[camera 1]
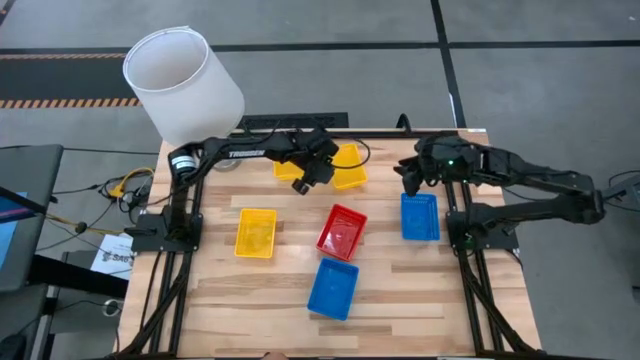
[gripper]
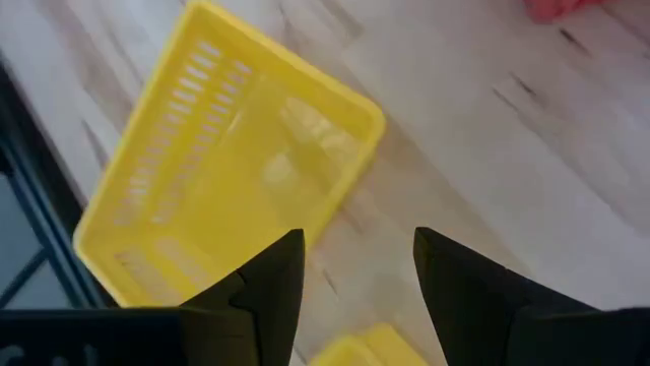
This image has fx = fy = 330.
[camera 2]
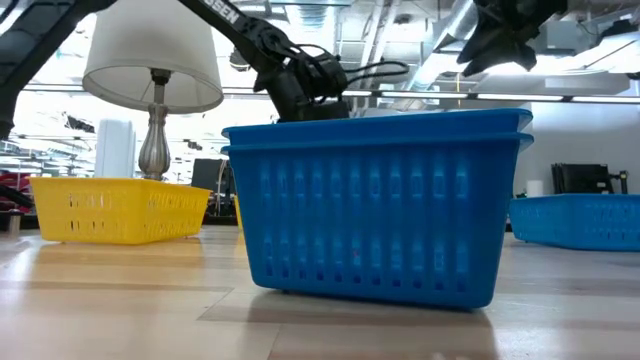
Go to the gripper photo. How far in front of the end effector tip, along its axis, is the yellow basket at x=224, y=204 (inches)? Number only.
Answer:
3.7
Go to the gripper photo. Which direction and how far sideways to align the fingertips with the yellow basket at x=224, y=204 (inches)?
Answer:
left: 3.0
